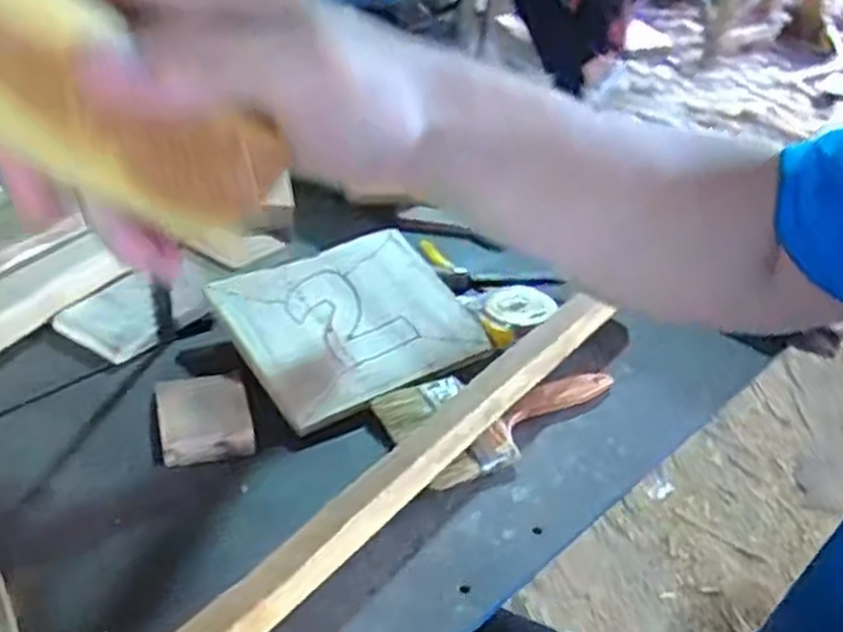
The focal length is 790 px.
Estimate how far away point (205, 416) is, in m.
0.539
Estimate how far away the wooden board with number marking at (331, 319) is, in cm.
61.1
